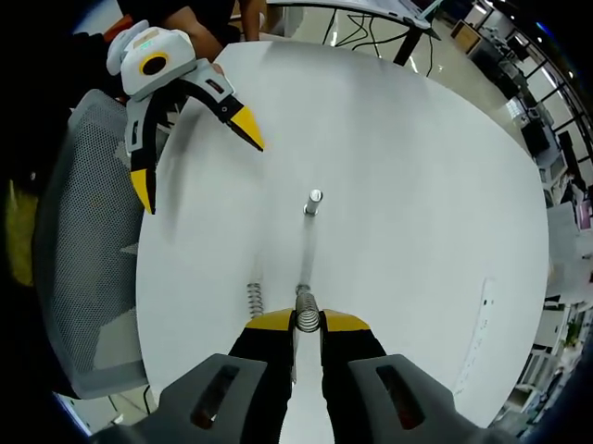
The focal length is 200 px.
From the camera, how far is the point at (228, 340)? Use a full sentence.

Along the camera's viewing axis, the point at (228, 340) is 19.8 centimeters out.

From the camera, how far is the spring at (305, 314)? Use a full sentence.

Along the camera's viewing axis, the spring at (305, 314) is 11.6 centimeters out.

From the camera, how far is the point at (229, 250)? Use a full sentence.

Along the camera's viewing axis, the point at (229, 250) is 21.5 centimeters out.

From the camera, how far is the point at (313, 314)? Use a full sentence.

Along the camera's viewing axis, the point at (313, 314) is 11.5 centimeters out.

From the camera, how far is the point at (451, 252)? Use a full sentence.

Along the camera's viewing axis, the point at (451, 252) is 23.3 centimeters out.

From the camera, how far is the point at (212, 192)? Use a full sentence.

Along the camera's viewing axis, the point at (212, 192) is 22.4 centimeters out.

